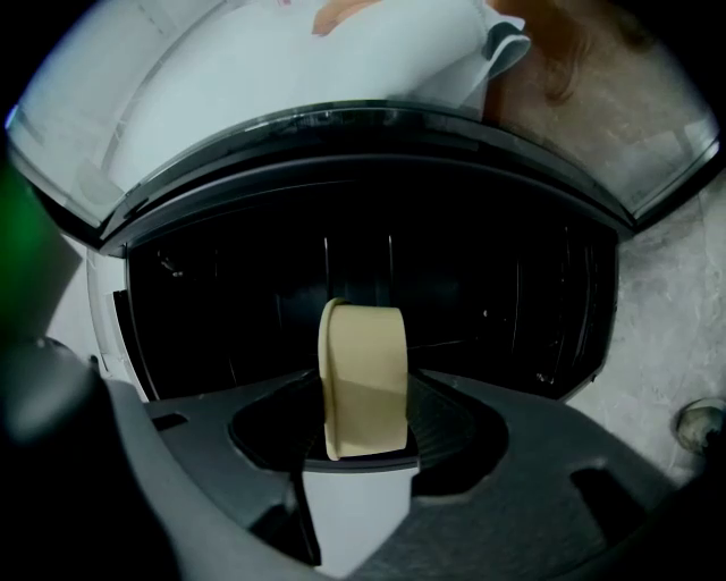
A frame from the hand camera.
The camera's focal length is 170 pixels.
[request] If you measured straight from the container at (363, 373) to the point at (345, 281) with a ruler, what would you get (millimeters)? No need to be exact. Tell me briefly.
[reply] It's about 327 millimeters.
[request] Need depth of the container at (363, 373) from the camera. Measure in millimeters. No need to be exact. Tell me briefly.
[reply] Estimated at 87 millimeters.
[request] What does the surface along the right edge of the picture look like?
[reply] It is light grey with a mottled, marble-like pattern.
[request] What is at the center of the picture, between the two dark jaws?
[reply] It is a pale yellow, cup-like object with a raised rim along one side.
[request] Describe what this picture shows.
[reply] A gripper holds a pale yellow, rimmed object in front of a dark, open box-like compartment with a glossy, reflective panel above it, on a light grey mottled surface.
